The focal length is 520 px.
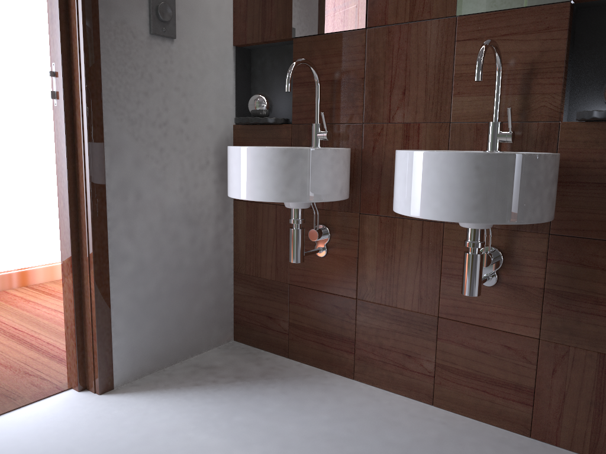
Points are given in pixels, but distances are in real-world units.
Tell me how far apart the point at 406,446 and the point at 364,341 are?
1.47 ft

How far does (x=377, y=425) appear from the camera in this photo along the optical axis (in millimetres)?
1664

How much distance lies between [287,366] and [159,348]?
506mm

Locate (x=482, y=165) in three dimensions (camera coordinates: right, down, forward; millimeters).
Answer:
(412, -141, 1209)

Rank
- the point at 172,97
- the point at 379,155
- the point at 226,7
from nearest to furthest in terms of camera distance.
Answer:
the point at 379,155 < the point at 172,97 < the point at 226,7

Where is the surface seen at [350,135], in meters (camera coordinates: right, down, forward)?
(0.17, -0.33, 1.87)

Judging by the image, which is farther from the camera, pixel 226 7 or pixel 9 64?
pixel 9 64

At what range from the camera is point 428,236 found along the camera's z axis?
5.68 ft

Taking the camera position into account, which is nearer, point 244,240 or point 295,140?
point 295,140

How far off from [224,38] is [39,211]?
5.90 feet

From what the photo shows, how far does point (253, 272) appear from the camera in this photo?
87.9 inches

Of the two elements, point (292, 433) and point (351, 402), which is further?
point (351, 402)

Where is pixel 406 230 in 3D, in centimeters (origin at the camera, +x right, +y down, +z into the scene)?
(35, 1, 178)

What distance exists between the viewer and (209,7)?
203 cm

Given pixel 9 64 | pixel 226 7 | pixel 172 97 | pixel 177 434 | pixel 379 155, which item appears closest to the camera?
pixel 177 434

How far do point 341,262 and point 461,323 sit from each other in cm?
48

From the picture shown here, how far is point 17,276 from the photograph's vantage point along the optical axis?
10.2 feet

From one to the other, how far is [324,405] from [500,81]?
117 centimetres

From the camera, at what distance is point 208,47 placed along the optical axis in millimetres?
2051

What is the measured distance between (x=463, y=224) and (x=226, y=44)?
1249 mm

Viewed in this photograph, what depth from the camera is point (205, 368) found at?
6.76 feet

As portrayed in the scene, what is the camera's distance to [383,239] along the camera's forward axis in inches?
72.3

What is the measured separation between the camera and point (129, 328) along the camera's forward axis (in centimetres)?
190
